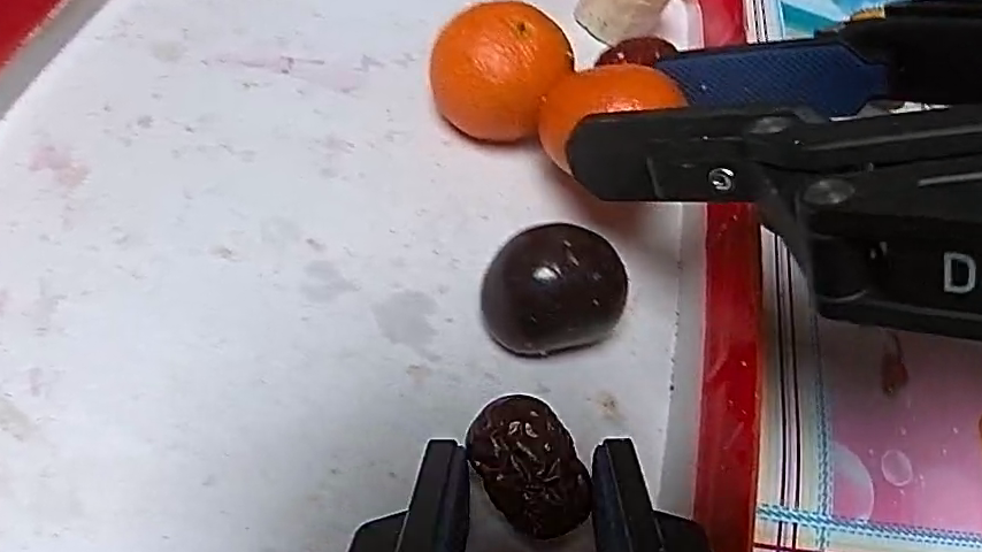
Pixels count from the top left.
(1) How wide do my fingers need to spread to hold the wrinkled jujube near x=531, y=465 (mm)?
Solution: 18
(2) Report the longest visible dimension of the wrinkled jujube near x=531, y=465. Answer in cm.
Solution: 3
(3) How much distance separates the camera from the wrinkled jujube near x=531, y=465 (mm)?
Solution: 119
